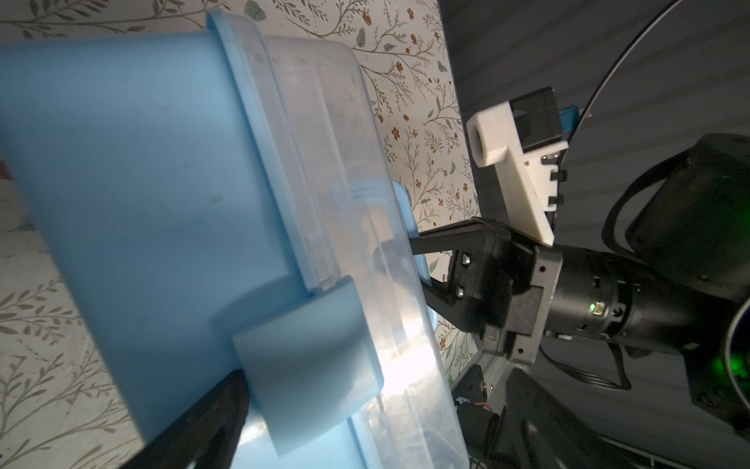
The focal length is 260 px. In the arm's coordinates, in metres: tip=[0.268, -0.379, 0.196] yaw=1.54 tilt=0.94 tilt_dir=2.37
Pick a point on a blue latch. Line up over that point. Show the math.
Blue latch: pixel (308, 364)
Where the gripper would land: (352, 378)
Error right in the image ≈ -0.017 m
Error up in the image ≈ 0.007 m
Image right, in the arm's axes = (cos(yaw), sin(yaw)) = (cos(1.54), sin(1.54)) = (0.031, 1.000)
Image up, in the arm's axes = (-sin(yaw), cos(yaw)) = (-1.000, 0.031)
Move = error right * image right + error up * image up = -0.017 * (0.031, 1.000) + 0.007 * (-1.000, 0.031) = (-0.008, -0.017) m
Goal = tip + move = (0.268, -0.379) + (-0.008, -0.017) = (0.260, -0.396) m
Length of the move = sqrt((-0.008)^2 + (-0.017)^2) = 0.019 m
Lined up before the move (within 0.02 m)? 0.019 < 0.02, so yes
